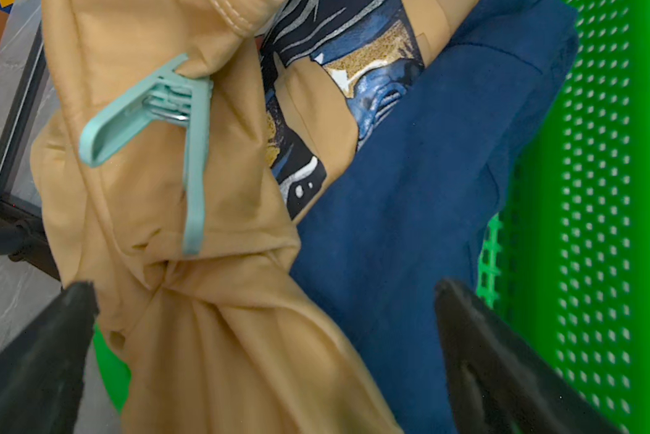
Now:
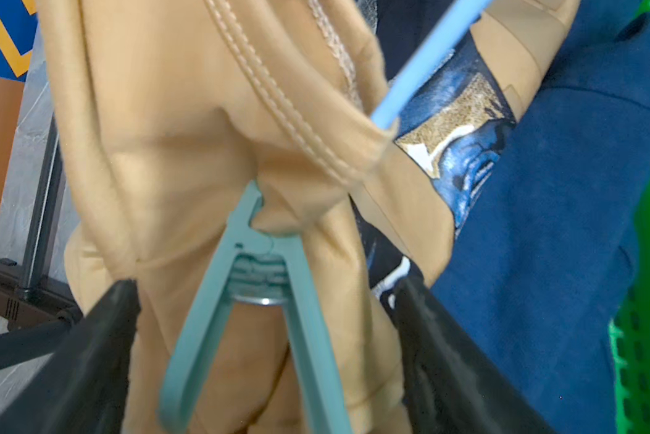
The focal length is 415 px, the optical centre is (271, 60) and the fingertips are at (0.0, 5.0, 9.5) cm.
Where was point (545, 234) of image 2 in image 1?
[429, 153]
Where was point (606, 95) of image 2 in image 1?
[496, 50]
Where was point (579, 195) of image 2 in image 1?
[461, 124]
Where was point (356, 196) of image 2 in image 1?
[283, 106]
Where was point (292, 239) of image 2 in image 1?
[201, 82]
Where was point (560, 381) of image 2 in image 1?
[421, 270]
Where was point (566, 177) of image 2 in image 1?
[454, 111]
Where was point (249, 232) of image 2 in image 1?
[171, 73]
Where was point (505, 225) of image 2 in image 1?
[402, 148]
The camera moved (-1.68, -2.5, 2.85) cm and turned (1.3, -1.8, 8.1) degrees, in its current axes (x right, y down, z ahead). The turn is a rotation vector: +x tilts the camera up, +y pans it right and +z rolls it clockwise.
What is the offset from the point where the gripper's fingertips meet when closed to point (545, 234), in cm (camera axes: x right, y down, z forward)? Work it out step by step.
Match in image 1: (429, 153)
Lens distortion: small
Corrected for the turn = (429, 153) rotated by (-1.3, 1.8, -8.1) degrees = (457, 140)
Parallax in y = 140 - 234 = -94 px
Pixels from centre = 140 - 60 = 80 px
Depth = (focal length × move down - pixels from centre × move ahead) / parallax = (415 × (-2.5) - 80 × 2.85) / (-94) = (-1037.5 - 228) / (-94) = -1265.5 / (-94) = 13.5 cm
Right of the camera ≈ 9.0 cm
Down from the camera ≈ 5.3 cm
From the fingertips = (right, down, depth) - fingertips = (9.0, 5.3, 13.5) - (0.0, 5.0, 9.5) = (9.0, 0.3, 4.0) cm
Between the fingers? no
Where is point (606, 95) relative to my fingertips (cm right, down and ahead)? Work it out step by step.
Match in image 1: (496, 50)
Lens distortion: small
Corrected for the turn = (496, 50) rotated by (-1.3, 1.8, -8.1) degrees = (510, 26)
Parallax in x = 510 - 606 = -96 px
Pixels from centre = 510 - 271 = 239 px
Depth = (focal length × move right - pixels from centre × move ahead) / parallax = (415 × (-1.68) - 239 × 2.85) / (-96) = (-697.2 - 681.15) / (-96) = -1378.35 / (-96) = 14.4 cm
Right of the camera = (x - centre x) × depth / focal length = (606 - 271) × 14.4 / 415 = 11.6 cm
Down from the camera = (y - centre y) × depth / focal length = (95 - 60) × 14.4 / 415 = 1.2 cm
From the fingertips = (right, down, depth) - fingertips = (11.6, 1.2, 14.4) - (0.0, 5.0, 9.5) = (11.6, -3.8, 4.9) cm
Between the fingers? no
